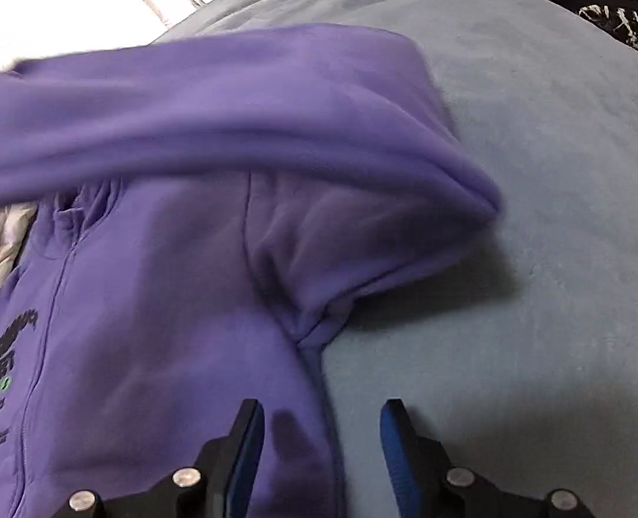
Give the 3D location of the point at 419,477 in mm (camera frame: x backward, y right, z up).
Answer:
(-71, 24, -50)

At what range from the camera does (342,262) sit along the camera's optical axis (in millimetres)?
141

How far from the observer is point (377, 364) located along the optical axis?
0.134 meters

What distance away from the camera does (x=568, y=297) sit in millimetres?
116

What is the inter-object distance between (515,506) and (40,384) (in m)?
0.327

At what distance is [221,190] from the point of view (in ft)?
0.789

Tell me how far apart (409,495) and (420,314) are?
0.079m

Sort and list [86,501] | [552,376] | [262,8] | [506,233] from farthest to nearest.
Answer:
1. [262,8]
2. [506,233]
3. [552,376]
4. [86,501]

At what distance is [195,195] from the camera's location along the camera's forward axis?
253mm

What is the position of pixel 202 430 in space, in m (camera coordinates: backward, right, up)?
(-0.139, -0.052, -0.073)

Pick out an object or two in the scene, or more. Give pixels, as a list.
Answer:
- sleeve [202, 110]

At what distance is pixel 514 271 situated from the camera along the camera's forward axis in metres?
0.133

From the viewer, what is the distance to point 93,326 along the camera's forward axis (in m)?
0.226

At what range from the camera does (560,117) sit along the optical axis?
0.172 metres

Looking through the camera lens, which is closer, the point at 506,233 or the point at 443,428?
the point at 443,428

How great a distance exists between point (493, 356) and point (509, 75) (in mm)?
206

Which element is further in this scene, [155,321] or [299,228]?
[155,321]

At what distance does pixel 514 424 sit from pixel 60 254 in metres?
0.432
